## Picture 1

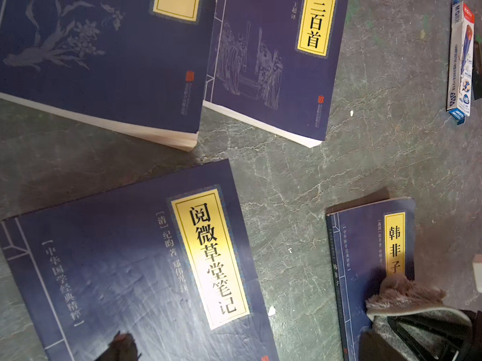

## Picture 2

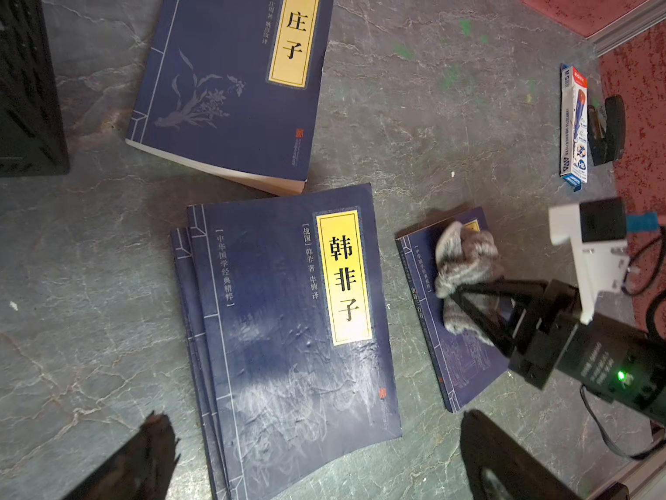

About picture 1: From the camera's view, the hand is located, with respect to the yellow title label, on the right.
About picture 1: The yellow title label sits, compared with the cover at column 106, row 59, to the right in the photo.
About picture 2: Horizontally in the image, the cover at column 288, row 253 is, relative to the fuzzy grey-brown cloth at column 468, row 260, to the left.
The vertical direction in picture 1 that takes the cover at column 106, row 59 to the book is down.
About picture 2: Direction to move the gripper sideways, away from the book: right.
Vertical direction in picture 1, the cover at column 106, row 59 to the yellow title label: down.
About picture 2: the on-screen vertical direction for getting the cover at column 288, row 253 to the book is up
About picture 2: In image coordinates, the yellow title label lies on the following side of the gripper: right.
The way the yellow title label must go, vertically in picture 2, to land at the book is up.
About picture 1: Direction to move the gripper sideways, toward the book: left.
